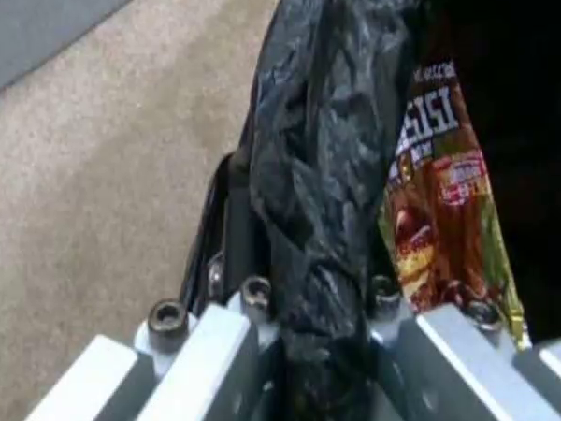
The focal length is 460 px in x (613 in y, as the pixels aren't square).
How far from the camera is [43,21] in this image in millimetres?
456

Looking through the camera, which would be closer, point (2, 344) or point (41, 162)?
point (2, 344)

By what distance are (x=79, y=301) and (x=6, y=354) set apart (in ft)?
0.218

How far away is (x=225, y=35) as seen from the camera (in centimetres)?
56.5

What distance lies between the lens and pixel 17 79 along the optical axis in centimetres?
47.1

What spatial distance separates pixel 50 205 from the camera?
435 mm

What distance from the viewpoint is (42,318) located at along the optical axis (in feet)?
1.303

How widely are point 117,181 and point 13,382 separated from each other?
16.8 centimetres

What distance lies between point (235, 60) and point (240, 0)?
80 millimetres

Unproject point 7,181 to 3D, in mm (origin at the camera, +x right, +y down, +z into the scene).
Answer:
(-273, -22, 435)

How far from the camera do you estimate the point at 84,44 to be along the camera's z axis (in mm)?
512

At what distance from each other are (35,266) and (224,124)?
8.83 inches

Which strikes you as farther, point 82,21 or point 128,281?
point 82,21

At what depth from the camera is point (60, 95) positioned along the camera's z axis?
48.2 cm

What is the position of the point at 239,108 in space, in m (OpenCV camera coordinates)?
(-0.048, -0.089, 0.530)

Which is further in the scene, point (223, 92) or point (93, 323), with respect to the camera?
point (223, 92)

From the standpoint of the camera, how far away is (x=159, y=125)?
0.496 m
